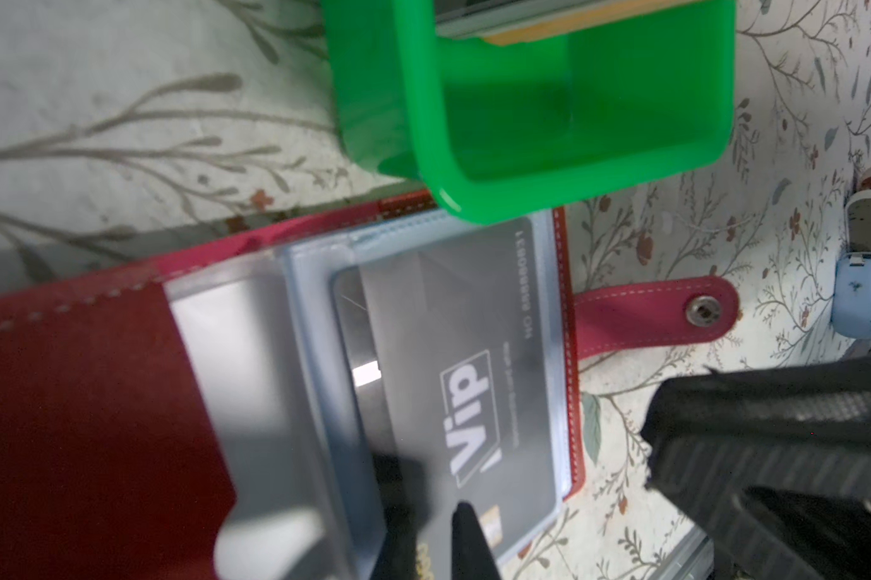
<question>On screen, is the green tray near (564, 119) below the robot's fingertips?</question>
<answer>no</answer>
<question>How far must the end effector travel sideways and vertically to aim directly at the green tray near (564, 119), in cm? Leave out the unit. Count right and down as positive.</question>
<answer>[+4.2, -7.2]</answer>
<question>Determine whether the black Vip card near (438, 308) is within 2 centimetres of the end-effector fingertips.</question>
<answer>no</answer>
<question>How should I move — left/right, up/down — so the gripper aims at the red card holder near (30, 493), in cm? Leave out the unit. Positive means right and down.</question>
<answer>[-5.7, -3.6]</answer>
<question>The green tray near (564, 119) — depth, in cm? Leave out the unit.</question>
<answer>12.8</answer>
